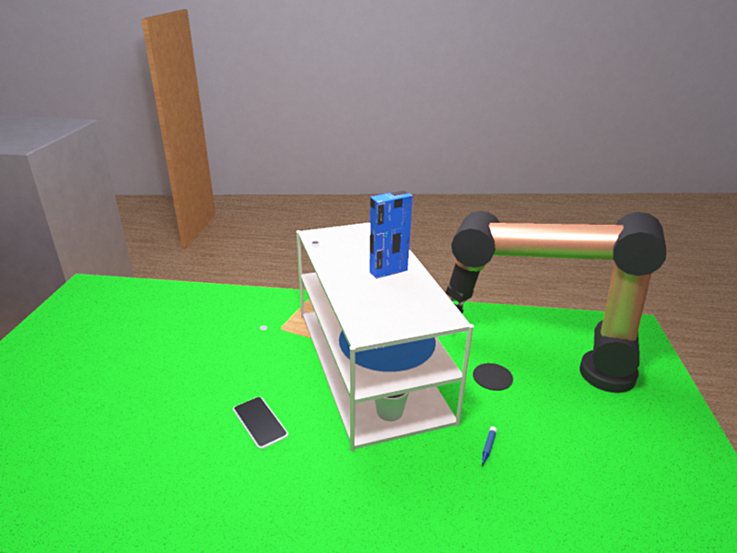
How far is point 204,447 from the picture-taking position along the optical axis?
117.2 cm

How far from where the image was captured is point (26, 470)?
1.11 meters

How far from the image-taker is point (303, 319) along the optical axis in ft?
5.18

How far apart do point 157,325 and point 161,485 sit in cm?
56.4

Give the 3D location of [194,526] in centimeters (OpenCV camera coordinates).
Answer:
(-32.1, 46.2, 101.1)

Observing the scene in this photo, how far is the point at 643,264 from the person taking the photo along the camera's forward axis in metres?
1.17

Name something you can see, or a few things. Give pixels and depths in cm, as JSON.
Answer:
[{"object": "marker", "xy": [488, 444], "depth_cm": 117.0}, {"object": "phone", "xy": [260, 422], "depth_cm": 122.5}, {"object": "coaster", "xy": [493, 376], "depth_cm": 137.7}, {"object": "box", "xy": [390, 233], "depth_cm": 120.1}]

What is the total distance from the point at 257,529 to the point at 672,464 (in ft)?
2.82

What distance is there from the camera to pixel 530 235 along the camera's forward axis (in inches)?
49.66

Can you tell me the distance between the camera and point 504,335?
153.4cm

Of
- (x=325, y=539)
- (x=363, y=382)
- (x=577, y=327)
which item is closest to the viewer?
(x=325, y=539)

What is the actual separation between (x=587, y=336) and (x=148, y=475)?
3.817 feet

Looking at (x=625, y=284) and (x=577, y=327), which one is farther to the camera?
(x=577, y=327)

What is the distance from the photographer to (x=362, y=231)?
57.22 inches

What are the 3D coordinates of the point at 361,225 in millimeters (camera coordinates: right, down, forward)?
(-19, -139, 1487)

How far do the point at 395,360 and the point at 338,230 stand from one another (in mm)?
424

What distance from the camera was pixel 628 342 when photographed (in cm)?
128.0

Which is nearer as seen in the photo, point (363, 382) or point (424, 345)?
point (363, 382)
